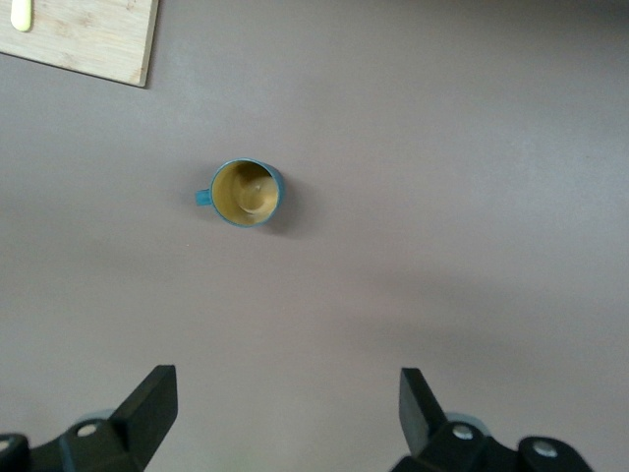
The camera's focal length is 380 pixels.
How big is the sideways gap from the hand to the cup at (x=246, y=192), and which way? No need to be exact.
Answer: Estimate: 9 cm to the left.
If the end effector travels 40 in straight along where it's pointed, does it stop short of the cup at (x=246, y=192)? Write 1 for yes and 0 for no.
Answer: 0
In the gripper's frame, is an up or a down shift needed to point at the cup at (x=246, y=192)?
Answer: It's up.
